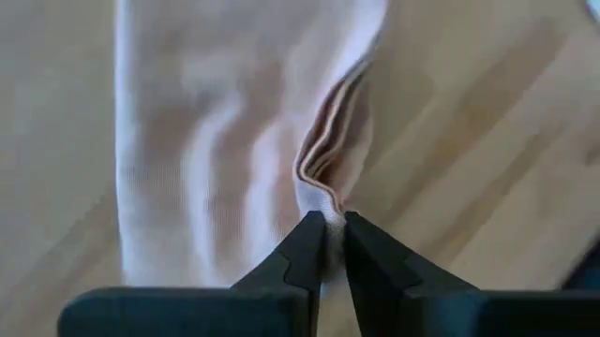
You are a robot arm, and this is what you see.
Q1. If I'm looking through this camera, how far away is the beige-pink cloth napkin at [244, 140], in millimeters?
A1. Approximately 142 millimeters.

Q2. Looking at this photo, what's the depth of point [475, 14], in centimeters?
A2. Approximately 17.2 centimeters.

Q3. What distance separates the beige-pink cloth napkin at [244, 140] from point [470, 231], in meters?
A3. Approximately 0.159 meters.

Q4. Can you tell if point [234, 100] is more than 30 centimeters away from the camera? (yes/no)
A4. No.

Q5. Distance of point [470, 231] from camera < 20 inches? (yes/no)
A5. Yes.

